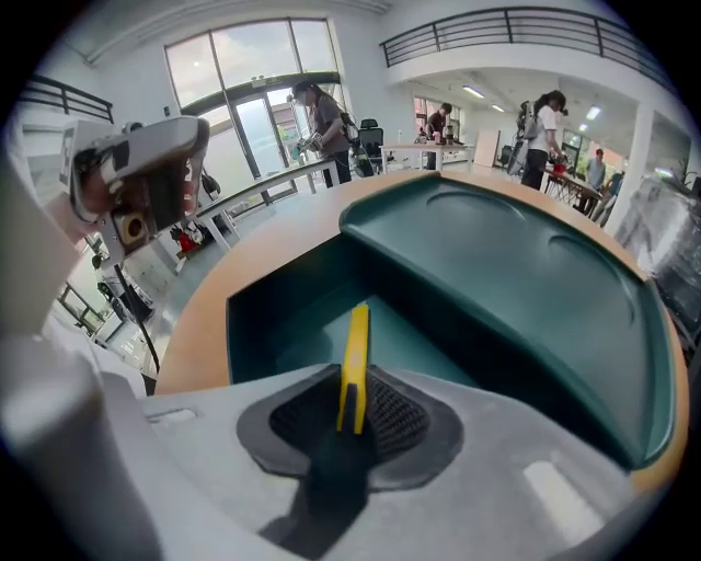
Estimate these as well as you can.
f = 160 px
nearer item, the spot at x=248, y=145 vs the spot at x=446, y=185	spot at x=446, y=185
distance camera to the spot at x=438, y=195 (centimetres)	14
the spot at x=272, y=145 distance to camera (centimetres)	272
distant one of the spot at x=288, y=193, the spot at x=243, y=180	spot at x=288, y=193
